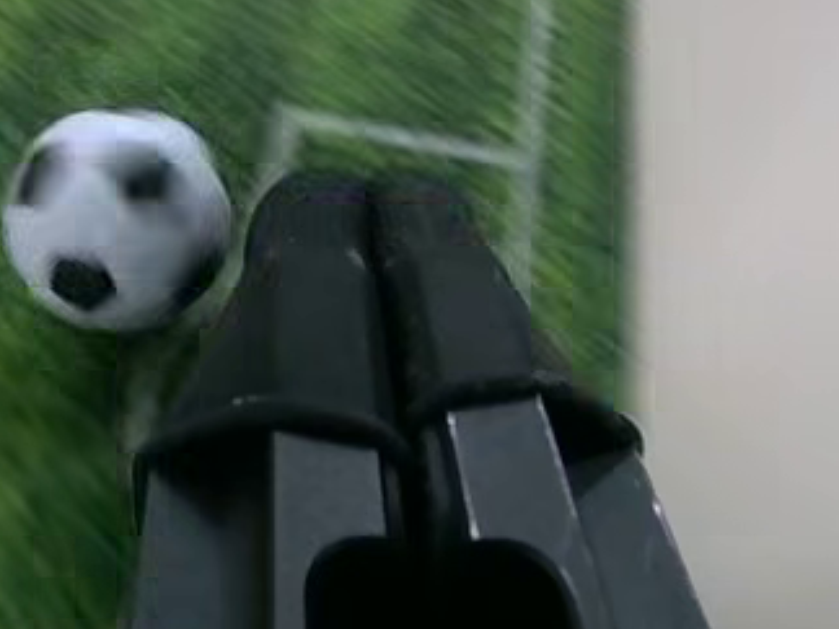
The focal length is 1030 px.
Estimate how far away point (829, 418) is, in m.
0.108
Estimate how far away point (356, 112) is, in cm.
13.1
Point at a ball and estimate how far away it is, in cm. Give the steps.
Location: (117, 203)
Edges: (3, 221), (231, 221)
Span in pixels = 231 - 3 = 228 px
Actual span: about 2.3 cm
Distance = focal length * actual span / span in pixels = 1030 * 2.3 / 228 = 10.4 cm
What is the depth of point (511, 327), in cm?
7.2
